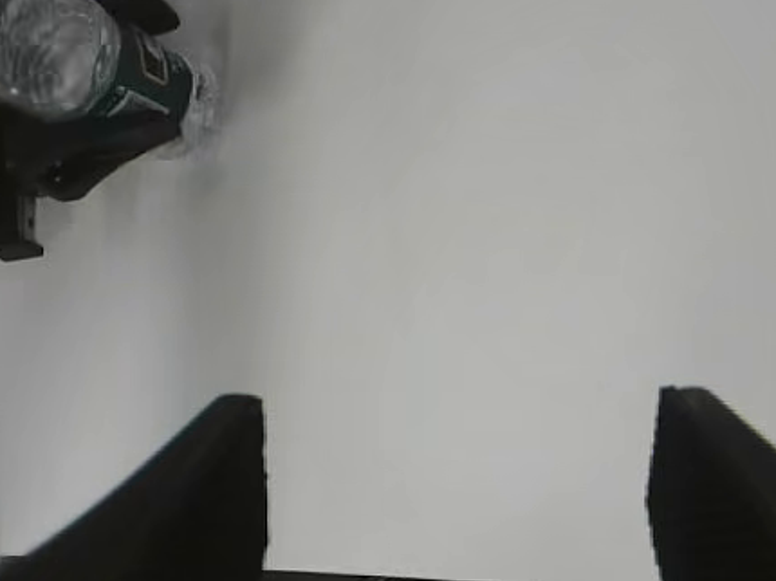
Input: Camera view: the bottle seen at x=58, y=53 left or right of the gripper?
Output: left
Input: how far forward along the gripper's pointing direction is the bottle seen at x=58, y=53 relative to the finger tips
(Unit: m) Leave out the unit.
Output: 0.272
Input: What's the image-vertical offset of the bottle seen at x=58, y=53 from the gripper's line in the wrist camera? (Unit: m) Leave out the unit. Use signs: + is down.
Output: -0.004
